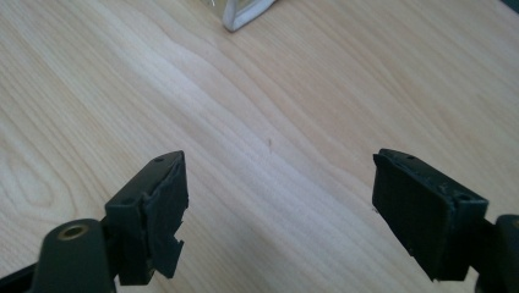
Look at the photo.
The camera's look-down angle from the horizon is 62 deg.
